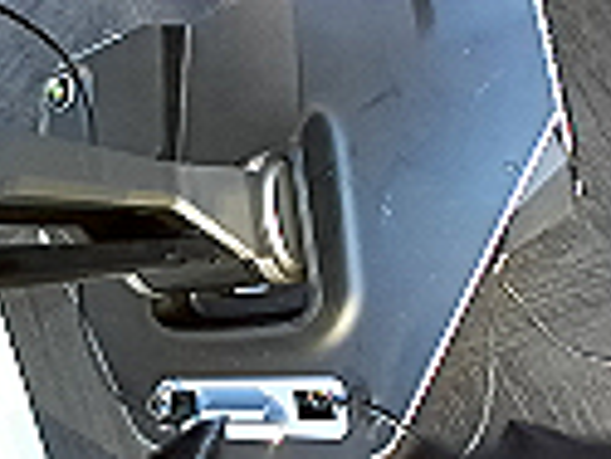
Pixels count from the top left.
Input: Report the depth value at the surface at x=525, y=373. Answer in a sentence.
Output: In this image, the depth of the surface at x=525, y=373 is roughly 66.3 centimeters.
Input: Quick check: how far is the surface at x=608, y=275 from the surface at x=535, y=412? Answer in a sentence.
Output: The straight-line distance between the surface at x=608, y=275 and the surface at x=535, y=412 is 23.2 centimeters.
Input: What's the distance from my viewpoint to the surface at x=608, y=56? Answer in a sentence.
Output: The distance from the camera to the surface at x=608, y=56 comes out to 64.0 centimeters.
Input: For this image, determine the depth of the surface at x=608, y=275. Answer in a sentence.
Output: From where the picture was taken, the surface at x=608, y=275 is about 63.0 centimeters away.
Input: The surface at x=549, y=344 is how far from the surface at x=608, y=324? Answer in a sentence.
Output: distance from the surface at x=608, y=324 to the surface at x=549, y=344 is roughly 8.2 centimeters
